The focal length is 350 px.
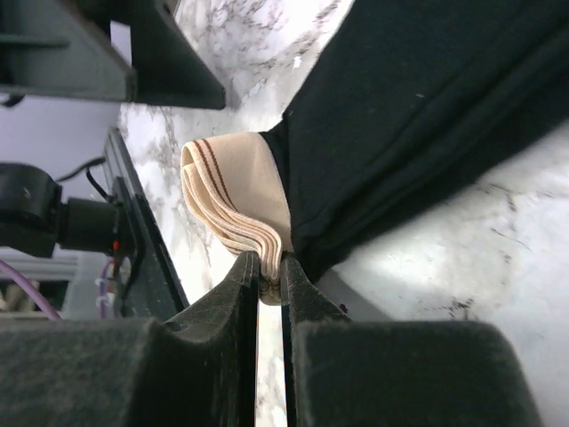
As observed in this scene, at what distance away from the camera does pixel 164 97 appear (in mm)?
225

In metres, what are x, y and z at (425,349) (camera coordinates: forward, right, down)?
(0.032, 0.013, 0.012)

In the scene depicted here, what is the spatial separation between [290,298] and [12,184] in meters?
0.38

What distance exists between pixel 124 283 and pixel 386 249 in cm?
33.7

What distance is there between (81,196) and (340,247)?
0.68 metres

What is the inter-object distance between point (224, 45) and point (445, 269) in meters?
0.22

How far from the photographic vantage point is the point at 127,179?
44.3cm

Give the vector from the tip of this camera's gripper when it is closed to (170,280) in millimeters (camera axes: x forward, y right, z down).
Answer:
(144, -93, 35)

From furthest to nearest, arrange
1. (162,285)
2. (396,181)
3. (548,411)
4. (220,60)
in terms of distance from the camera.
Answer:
(162,285) → (220,60) → (396,181) → (548,411)

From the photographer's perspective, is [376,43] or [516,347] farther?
[376,43]

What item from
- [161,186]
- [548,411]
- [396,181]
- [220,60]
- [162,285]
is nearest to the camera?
[548,411]

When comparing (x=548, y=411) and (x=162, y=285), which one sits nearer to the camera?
(x=548, y=411)

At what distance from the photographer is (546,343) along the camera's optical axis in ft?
0.26

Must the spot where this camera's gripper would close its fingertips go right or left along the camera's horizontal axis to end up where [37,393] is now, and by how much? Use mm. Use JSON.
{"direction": "left", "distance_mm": 16}

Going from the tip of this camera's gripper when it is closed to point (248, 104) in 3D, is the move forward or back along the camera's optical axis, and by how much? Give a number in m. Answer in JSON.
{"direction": "forward", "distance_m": 0.057}

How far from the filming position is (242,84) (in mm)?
216

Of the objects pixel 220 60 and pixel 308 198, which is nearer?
pixel 308 198

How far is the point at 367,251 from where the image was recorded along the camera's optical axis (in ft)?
0.41

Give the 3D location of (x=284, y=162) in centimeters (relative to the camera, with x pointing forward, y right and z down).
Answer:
(14.7, -0.1, -2.3)

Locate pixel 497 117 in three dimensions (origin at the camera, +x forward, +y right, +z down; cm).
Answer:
(8.8, 5.4, -2.5)

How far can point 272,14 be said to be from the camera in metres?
0.20

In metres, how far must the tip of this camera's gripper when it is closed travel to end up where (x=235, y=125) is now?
0.11

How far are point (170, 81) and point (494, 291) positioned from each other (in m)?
0.21

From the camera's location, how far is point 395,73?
107 mm

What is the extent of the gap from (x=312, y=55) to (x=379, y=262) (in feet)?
0.34

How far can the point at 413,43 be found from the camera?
10.3 centimetres

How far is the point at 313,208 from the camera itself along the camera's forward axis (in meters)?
0.13
